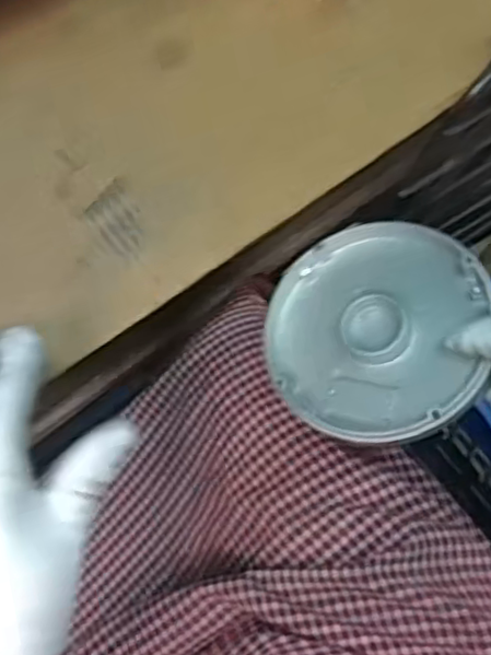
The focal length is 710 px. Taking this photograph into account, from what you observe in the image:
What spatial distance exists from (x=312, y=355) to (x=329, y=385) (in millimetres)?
24

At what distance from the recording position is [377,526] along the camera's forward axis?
1.511 ft

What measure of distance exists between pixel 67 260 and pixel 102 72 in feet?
0.441

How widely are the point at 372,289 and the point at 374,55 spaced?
15.5 cm

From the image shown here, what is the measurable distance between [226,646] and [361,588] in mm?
92

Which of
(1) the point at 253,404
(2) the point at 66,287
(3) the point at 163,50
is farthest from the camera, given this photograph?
(1) the point at 253,404

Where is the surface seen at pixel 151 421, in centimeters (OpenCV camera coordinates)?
(-7.7, 7.5, 56.9)

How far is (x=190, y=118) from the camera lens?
0.449 meters

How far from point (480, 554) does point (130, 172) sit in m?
0.330

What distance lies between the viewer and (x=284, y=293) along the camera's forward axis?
485mm

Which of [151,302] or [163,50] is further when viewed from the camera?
[163,50]

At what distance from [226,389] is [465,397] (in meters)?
0.188

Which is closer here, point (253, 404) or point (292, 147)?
point (292, 147)

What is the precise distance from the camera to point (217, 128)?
0.449 m

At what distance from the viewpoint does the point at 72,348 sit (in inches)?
15.66

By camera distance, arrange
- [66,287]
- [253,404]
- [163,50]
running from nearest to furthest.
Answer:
1. [66,287]
2. [163,50]
3. [253,404]

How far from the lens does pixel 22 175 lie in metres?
0.426

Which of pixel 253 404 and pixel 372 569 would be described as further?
pixel 253 404

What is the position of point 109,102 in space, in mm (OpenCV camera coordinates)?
(-88, -146, 448)

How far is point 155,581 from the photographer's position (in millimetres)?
555

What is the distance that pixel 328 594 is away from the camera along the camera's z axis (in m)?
0.449

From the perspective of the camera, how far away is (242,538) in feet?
1.629

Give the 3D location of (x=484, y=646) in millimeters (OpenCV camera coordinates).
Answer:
(138, 185, 432)
